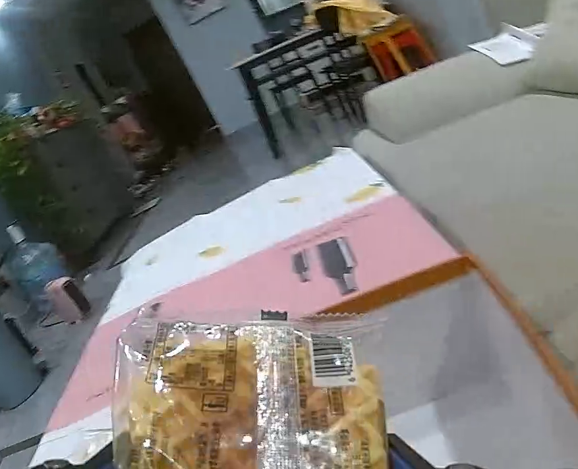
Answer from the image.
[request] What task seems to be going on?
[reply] Picking up or moving a packaged snack
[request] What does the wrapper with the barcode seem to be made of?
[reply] It seems to be made of clear plastic.
[request] The noodle snack pack at (249, 434) from the surface at (301, 112), distance (m)? Leave out the unit.
[reply] 4.911
[request] what depth is the surface at (530, 120) at
Answer in m. Leave out the unit.
[reply] 0.799
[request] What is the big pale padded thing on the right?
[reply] It is a sofa.
[request] How far off is the noodle snack pack at (249, 434) from whoever took this picture (m)? Leave out the unit.
[reply] 0.106
